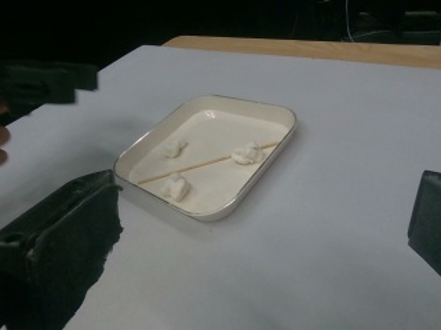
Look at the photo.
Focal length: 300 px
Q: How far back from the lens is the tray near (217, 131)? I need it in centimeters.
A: Roughly 33.2 cm
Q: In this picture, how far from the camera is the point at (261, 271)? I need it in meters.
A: Roughly 0.200 m
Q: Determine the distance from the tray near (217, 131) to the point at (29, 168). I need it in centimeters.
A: Roughly 24.8 cm
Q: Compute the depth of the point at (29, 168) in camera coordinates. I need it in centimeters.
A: Roughly 38.8 cm
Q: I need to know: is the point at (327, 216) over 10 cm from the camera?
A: Yes
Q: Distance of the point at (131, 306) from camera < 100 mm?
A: No
